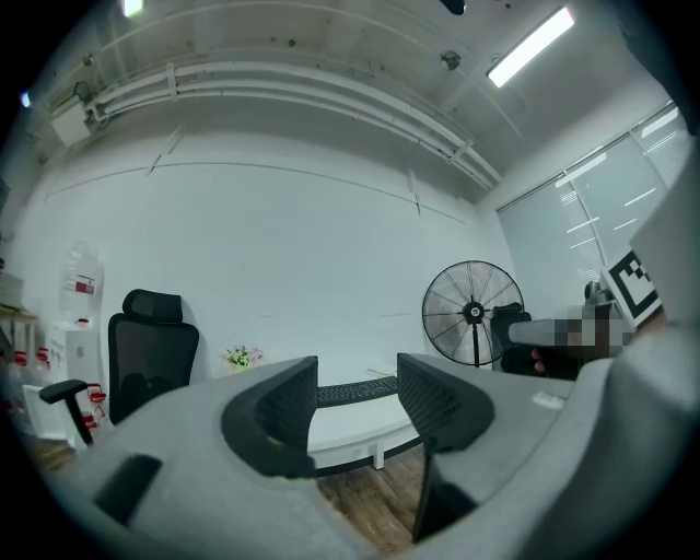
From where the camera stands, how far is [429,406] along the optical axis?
0.062 m

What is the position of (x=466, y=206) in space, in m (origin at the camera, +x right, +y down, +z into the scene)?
(1.630, -1.035, 2.004)

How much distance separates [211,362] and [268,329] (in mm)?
362

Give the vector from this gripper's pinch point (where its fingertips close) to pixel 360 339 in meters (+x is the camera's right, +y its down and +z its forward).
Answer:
(0.035, 0.328, 0.870)

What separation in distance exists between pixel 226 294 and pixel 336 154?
4.814 ft

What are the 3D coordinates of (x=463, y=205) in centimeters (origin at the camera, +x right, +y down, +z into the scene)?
(154.3, -102.5, 196.6)

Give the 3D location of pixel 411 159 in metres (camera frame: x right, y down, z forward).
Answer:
(0.753, -1.533, 1.799)

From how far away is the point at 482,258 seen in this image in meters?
1.802

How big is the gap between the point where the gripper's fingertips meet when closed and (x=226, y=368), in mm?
842

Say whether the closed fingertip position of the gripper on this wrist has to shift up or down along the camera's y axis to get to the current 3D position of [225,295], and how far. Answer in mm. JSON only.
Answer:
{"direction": "down", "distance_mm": 45}

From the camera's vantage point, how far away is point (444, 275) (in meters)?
1.194

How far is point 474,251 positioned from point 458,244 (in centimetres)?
33.0

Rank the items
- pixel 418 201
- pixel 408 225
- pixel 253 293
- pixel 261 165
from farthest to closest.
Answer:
pixel 418 201 > pixel 408 225 > pixel 261 165 > pixel 253 293

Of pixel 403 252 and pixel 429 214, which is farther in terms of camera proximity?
pixel 429 214

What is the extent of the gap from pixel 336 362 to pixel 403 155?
7.579ft

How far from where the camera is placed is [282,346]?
2.665 feet

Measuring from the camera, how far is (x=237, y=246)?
0.849 meters

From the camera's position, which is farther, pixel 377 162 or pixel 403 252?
pixel 377 162

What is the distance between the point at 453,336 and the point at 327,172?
1.646 m

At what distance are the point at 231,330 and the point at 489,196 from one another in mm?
3237

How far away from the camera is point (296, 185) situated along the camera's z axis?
3.588 feet

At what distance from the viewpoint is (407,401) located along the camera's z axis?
0.080 m

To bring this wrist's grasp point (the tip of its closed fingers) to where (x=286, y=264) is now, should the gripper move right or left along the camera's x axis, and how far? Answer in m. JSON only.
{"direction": "left", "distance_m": 0.405}

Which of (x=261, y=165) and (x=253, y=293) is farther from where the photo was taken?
(x=261, y=165)

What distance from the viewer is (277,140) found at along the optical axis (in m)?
1.147

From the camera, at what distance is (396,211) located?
1.388 m

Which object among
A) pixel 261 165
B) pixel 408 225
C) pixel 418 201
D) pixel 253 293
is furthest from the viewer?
pixel 418 201
